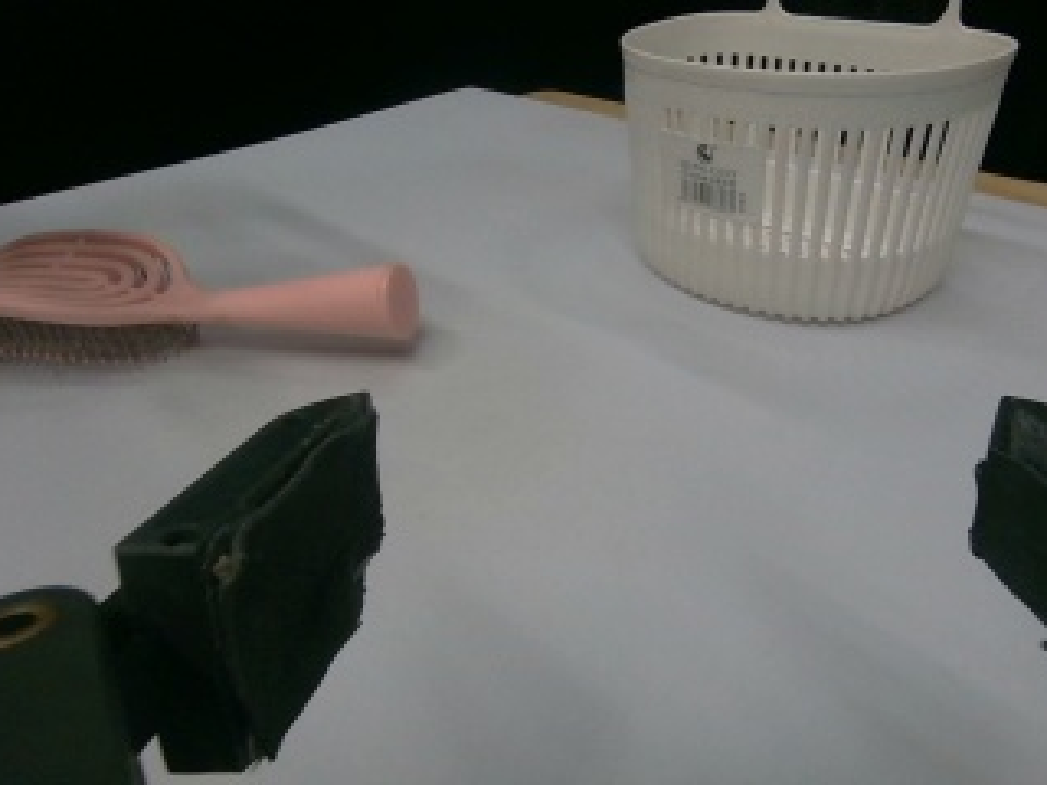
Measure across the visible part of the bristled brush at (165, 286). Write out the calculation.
True size: about 4.9 cm
Edge pixels: (165, 246), (165, 354)
Size in pixels = 354 - 246 = 108 px
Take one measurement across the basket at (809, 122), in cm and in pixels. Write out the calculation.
True size: about 13.9 cm
Edge pixels: (633, 160), (979, 160)
Size in pixels = 979 - 633 = 346 px
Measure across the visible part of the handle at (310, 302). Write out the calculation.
True size: about 8.7 cm
Edge pixels: (207, 302), (417, 302)
Size in pixels = 417 - 207 = 210 px
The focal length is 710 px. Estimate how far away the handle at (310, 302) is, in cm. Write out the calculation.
Distance from the camera = focal length * true size / size in pixels = 710 * 8.7 / 210 = 29.4 cm
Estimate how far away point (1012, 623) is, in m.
0.179
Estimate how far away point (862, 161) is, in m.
0.256
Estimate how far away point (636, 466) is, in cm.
23.5
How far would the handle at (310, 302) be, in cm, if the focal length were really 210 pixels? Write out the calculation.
Distance from the camera = focal length * true size / size in pixels = 210 * 8.7 / 210 = 8.7 cm
